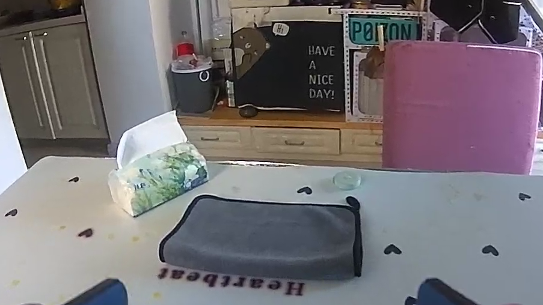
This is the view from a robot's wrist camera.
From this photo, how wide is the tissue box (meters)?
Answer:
About 0.094 m.
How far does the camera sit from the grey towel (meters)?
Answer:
The depth is 0.709 m.
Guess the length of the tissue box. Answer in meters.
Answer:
I make the tissue box about 0.188 m.
